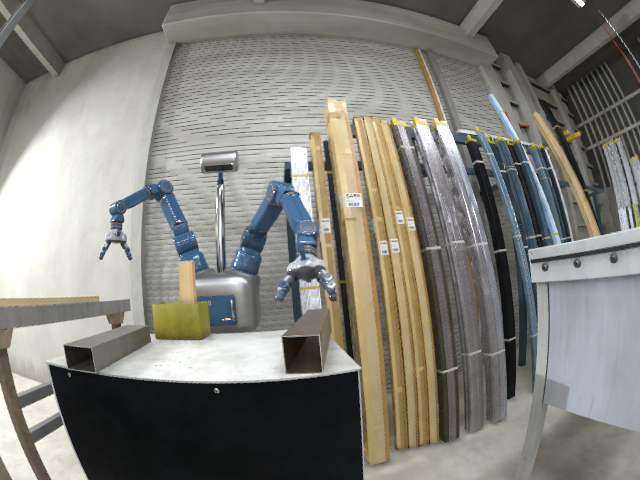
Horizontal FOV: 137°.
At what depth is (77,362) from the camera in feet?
1.236

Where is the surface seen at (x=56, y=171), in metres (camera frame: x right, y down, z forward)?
(-2.522, -0.656, 1.605)

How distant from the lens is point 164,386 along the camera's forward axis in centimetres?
39.1

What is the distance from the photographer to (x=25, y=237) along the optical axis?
4.764 feet

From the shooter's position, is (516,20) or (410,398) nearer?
(410,398)

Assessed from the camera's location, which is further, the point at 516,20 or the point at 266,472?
the point at 516,20

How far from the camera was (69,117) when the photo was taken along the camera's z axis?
168.9 centimetres

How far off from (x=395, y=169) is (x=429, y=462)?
4.990 ft

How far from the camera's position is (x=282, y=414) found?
41.8 cm

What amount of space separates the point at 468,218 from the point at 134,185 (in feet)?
7.440

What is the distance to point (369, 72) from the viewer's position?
2.177 m

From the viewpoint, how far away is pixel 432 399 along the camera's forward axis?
3.526 feet

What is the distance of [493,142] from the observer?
5.409 feet

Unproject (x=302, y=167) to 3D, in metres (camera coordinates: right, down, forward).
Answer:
(-0.086, -0.356, 1.277)

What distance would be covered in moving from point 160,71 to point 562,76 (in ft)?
17.747

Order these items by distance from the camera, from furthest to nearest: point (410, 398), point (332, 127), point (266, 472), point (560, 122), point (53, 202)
point (560, 122) > point (53, 202) > point (332, 127) > point (410, 398) > point (266, 472)

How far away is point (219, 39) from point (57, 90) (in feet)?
7.042

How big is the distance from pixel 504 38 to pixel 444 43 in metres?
1.182

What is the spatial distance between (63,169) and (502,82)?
5106 mm

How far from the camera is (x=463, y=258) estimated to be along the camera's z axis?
4.159ft

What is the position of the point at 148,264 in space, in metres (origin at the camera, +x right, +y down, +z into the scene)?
(-1.226, 0.175, 1.635)

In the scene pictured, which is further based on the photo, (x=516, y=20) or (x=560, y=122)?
(x=560, y=122)

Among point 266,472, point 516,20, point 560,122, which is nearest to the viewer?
point 266,472
